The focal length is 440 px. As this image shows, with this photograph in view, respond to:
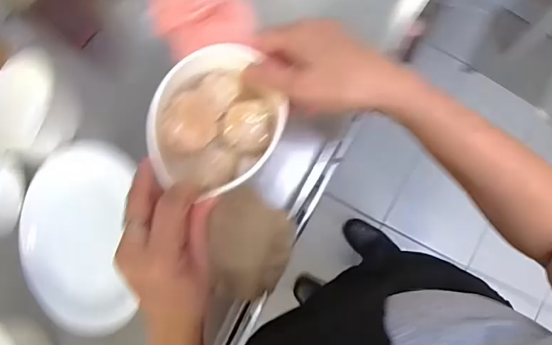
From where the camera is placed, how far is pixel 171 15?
1.541 ft

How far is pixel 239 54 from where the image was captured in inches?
12.60

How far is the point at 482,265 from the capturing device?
3.971ft

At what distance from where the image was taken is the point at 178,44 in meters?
0.478

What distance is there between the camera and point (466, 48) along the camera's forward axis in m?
1.317

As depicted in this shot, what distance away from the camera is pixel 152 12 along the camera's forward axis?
1.563 ft

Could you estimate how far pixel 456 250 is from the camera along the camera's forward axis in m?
1.264

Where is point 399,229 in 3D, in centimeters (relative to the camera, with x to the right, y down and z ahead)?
(36.9, 17.5, 126.6)

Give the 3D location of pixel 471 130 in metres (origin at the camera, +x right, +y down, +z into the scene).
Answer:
(0.131, -0.030, 0.273)

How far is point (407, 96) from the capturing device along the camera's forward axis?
276mm

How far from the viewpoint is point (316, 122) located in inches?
17.80
